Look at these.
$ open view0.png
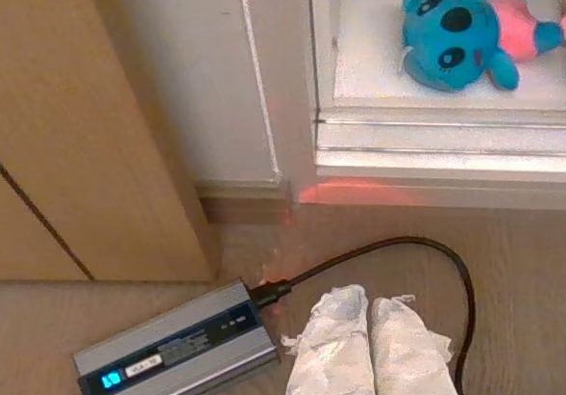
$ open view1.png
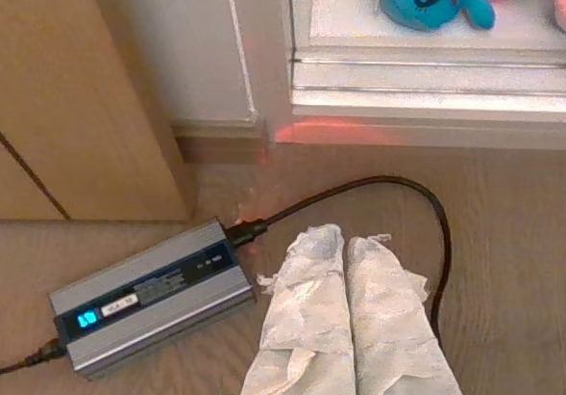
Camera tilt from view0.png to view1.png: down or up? down
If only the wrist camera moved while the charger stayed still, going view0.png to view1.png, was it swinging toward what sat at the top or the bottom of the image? the bottom
